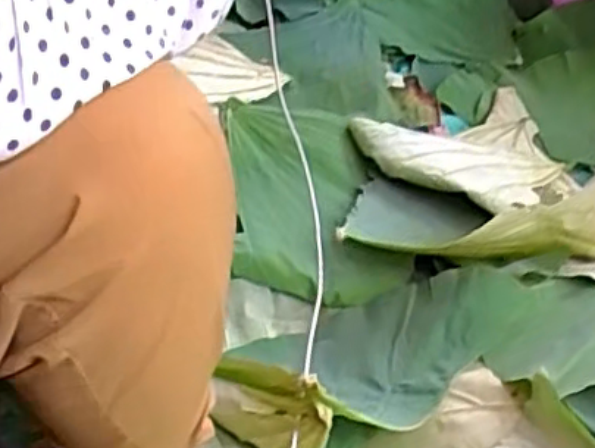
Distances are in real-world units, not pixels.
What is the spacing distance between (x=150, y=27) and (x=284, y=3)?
90.6cm

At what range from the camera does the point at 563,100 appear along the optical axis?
125.9 cm

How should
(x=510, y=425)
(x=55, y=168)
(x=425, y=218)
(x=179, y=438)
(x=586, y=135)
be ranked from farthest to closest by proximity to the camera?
(x=586, y=135)
(x=425, y=218)
(x=510, y=425)
(x=179, y=438)
(x=55, y=168)

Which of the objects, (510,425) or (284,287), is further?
(284,287)

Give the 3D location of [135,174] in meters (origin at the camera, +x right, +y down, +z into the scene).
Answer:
(-0.073, -0.023, 0.384)

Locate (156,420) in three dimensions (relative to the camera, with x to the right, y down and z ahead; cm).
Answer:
(-8.6, 12.1, 51.5)

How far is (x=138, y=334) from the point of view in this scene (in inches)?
16.84

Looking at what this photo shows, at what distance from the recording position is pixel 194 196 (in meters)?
0.399

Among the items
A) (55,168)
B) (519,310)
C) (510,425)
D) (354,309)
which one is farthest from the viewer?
(354,309)

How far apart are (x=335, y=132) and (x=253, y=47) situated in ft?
0.859

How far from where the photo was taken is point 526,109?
4.048 ft

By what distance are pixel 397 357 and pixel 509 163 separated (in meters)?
0.389

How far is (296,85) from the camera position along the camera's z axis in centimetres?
120.3

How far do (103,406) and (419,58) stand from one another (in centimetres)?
95.2

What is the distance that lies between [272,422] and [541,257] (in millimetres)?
367

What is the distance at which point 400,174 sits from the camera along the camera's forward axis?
104.2 cm

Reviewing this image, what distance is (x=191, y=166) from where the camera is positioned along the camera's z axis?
39.6 centimetres

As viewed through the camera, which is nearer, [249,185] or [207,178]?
[207,178]

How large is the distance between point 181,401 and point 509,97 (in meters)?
0.884

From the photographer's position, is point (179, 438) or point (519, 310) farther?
point (519, 310)

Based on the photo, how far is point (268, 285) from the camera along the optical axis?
93.4 cm

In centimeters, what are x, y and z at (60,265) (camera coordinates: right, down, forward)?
(-11.1, 1.9, 39.7)

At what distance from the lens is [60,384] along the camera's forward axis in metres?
0.455
